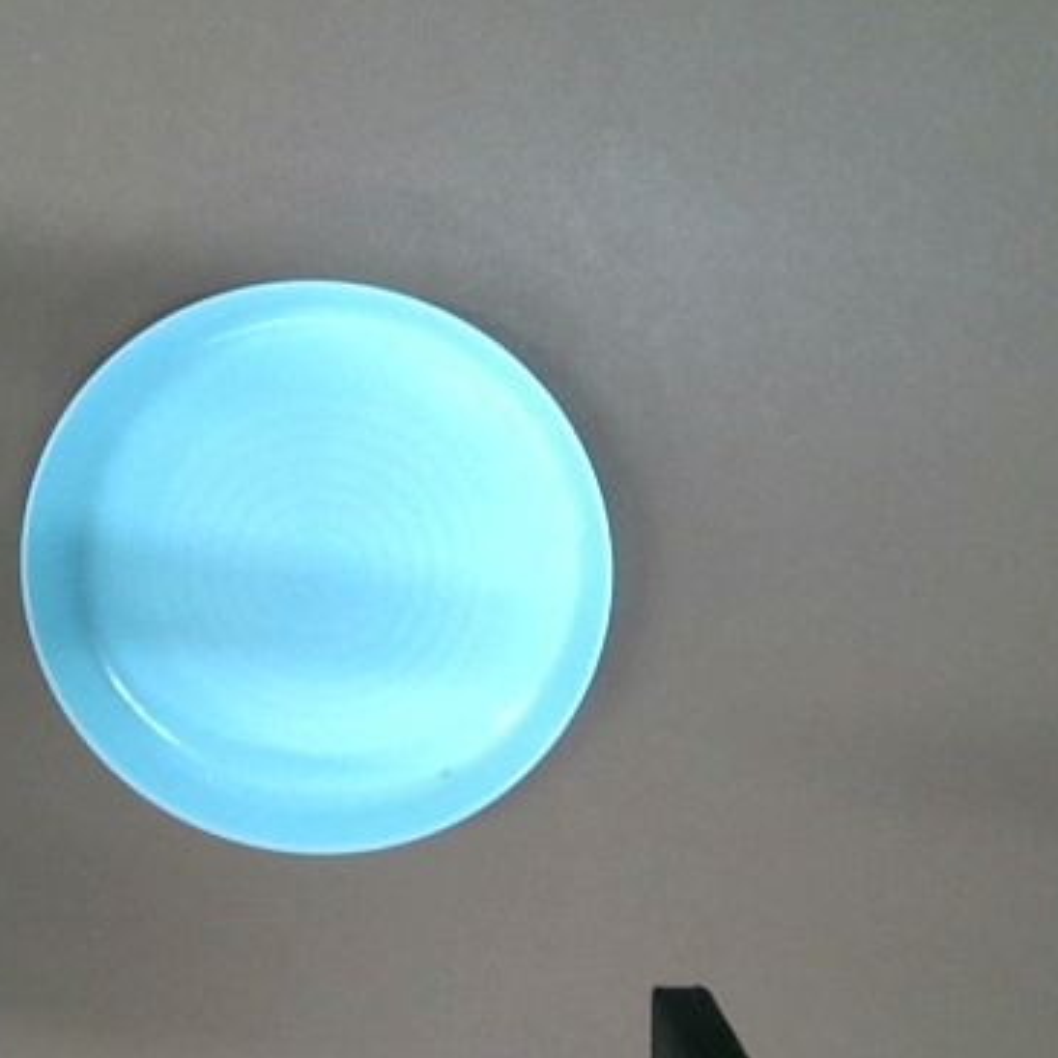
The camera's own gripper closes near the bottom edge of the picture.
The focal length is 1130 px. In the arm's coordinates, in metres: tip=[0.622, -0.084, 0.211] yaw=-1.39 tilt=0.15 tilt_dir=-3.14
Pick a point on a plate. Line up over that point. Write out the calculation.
Plate: pixel (320, 566)
Where the gripper would land: (373, 609)
Offset right in the image ≈ -0.018 m
Offset up in the image ≈ 0.015 m
Image right, in the arm's axes = (cos(yaw), sin(yaw)) = (cos(-1.39), sin(-1.39)) = (0.180, -0.984)
Image up, in the arm's axes = (-sin(yaw), cos(yaw)) = (0.984, 0.180)
Move = offset right * image right + offset up * image up = -0.018 * (0.180, -0.984) + 0.015 * (0.984, 0.180) = (0.012, 0.020) m
New position = tip + move = (0.622, -0.084) + (0.012, 0.020) = (0.634, -0.064) m
Length of the move = sqrt(0.012^2 + 0.020^2) = 0.023 m
Already lined up (within 0.02 m)? 0.023 >= 0.02, so no
